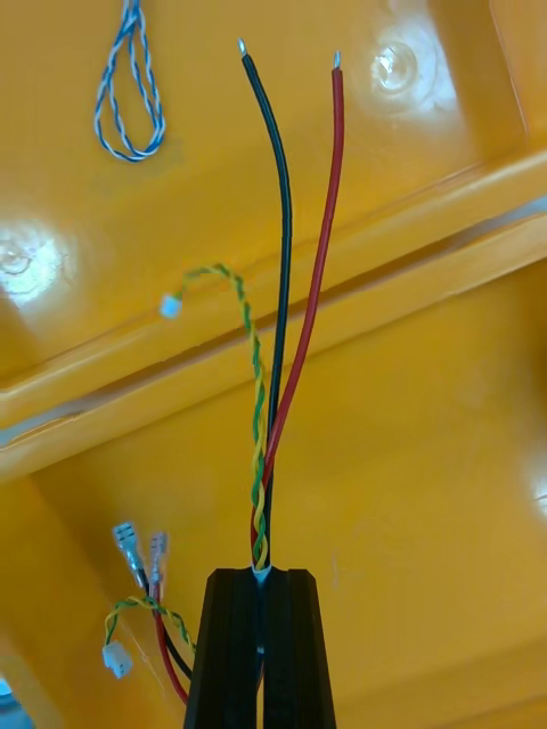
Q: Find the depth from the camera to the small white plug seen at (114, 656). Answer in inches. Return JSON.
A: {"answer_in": 10.2}
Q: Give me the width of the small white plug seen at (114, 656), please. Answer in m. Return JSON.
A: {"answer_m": 0.013}
